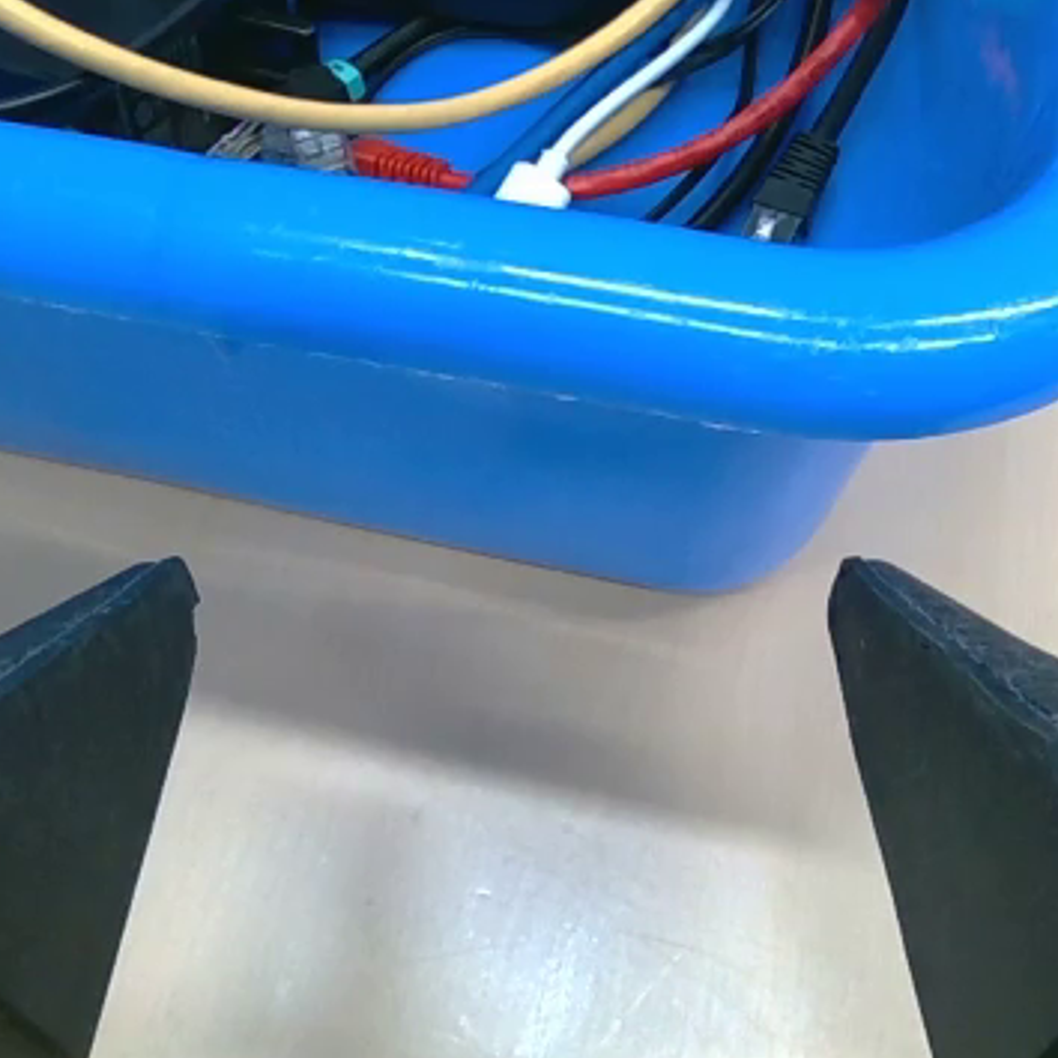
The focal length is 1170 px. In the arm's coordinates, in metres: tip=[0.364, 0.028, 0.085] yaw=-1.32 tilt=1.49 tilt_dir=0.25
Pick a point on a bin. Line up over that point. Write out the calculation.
Bin: at (491, 351)
Where the gripper would land: (512, 583)
Gap right in the picture: about 0.002 m
Gap up in the picture: about 0.001 m
Picture right, in the arm's axes = (cos(yaw), sin(yaw)) = (cos(-1.32), sin(-1.32)) = (0.248, -0.969)
Picture up, in the arm's axes = (-sin(yaw), cos(yaw)) = (0.969, 0.248)
Move = gap right * picture right + gap up * picture up = 0.002 * (0.248, -0.969) + 0.001 * (0.969, 0.248) = (0.001, -0.002) m
New position = tip + move = (0.364, 0.028) + (0.001, -0.002) = (0.365, 0.026) m
Length of the move = sqrt(0.001^2 + (-0.002)^2) = 0.002 m
Lined up already (within 0.02 m)? 0.002 < 0.02, so yes
